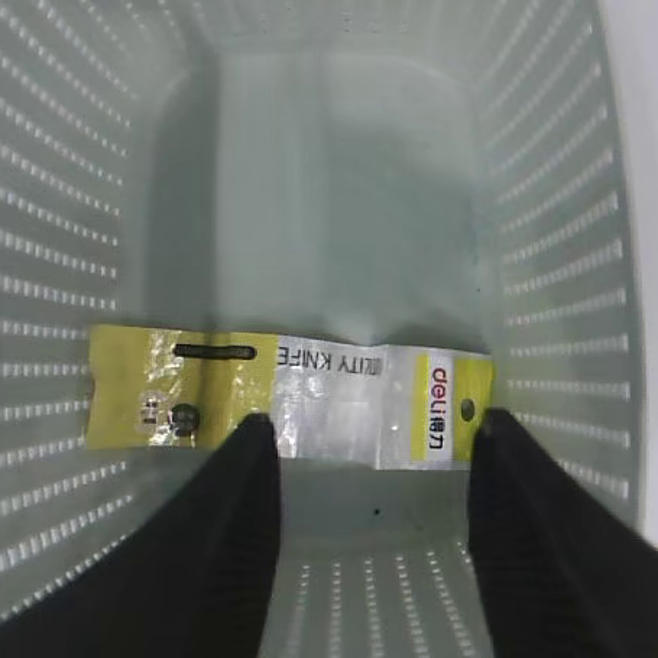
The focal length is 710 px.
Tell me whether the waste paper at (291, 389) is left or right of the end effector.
Should be left.
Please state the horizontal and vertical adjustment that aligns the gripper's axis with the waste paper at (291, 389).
It's 2.4 centimeters left and 5.1 centimeters down.
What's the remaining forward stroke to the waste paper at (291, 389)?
9.3 centimeters in the pointing direction.
